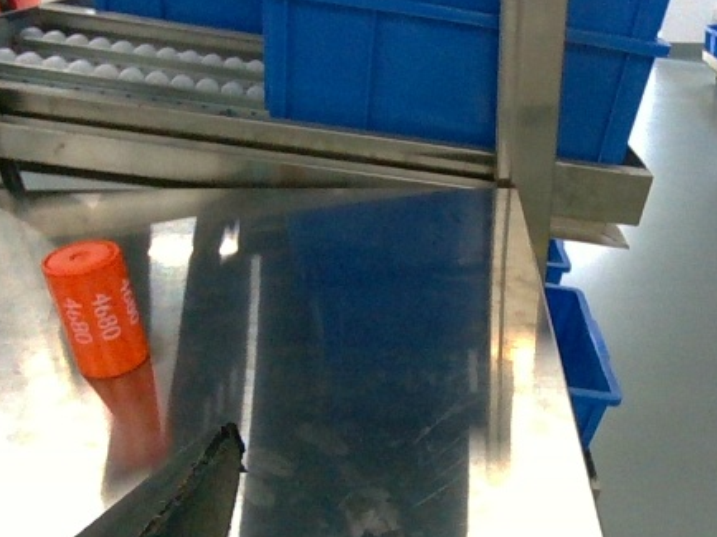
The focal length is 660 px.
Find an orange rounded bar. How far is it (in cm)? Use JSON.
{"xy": [88, 280], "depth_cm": 41.2}
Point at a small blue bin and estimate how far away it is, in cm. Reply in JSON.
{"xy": [593, 389], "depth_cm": 115.6}
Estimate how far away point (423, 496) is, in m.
0.363
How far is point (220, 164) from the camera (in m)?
0.754
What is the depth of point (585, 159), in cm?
83.0
